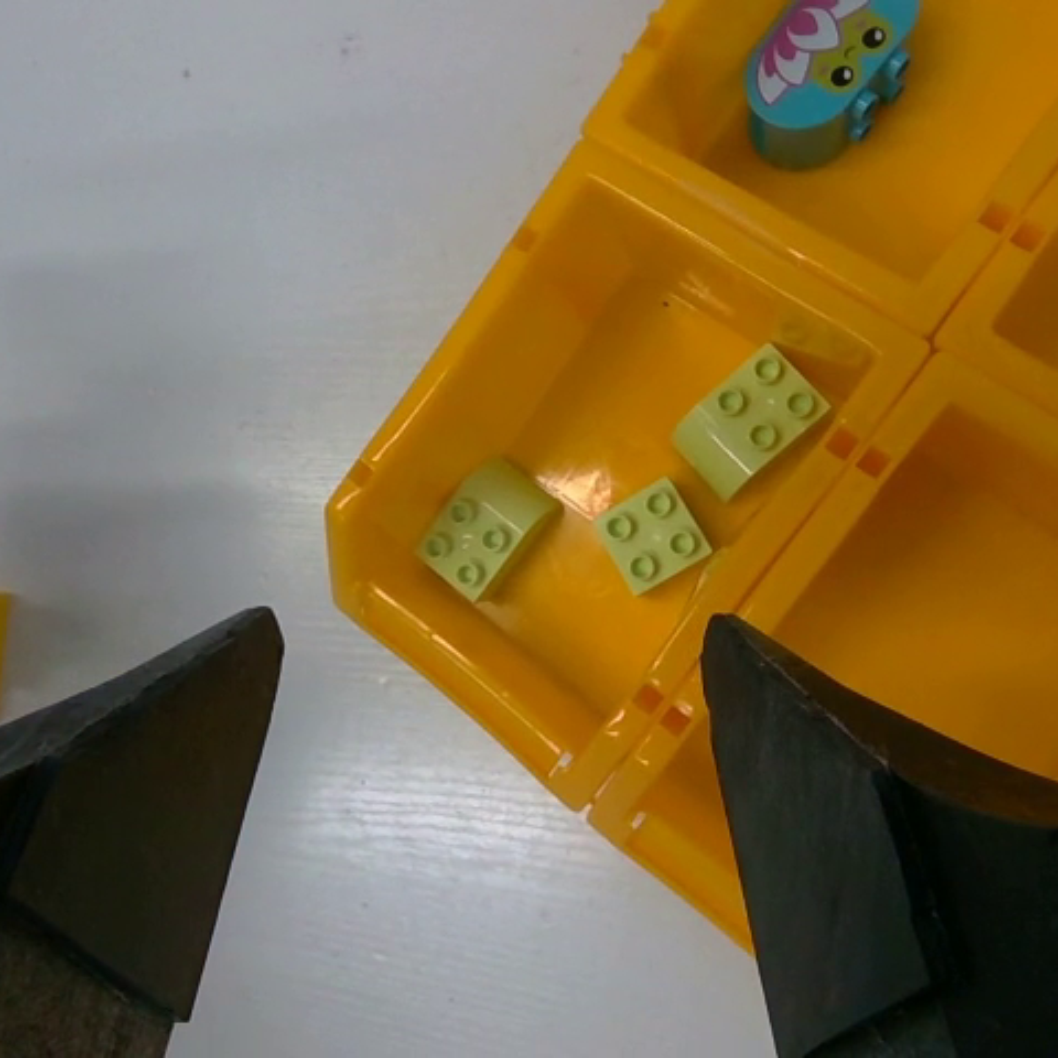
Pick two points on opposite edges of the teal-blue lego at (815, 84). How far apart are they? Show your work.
Actual span ≈ 5.3 cm
Edge pixels: (746, 84), (902, 84)
Span in pixels = 902 - 746 = 156 px
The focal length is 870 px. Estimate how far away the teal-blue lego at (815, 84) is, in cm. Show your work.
Depth = focal length * actual span / span in pixels = 870 * 5.3 / 156 = 29.6 cm
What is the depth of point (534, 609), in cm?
32.8
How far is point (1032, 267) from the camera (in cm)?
22.0
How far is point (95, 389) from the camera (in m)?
0.397
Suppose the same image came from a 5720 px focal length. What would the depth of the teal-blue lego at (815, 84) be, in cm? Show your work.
Depth = focal length * actual span / span in pixels = 5720 * 5.3 / 156 = 194.3 cm
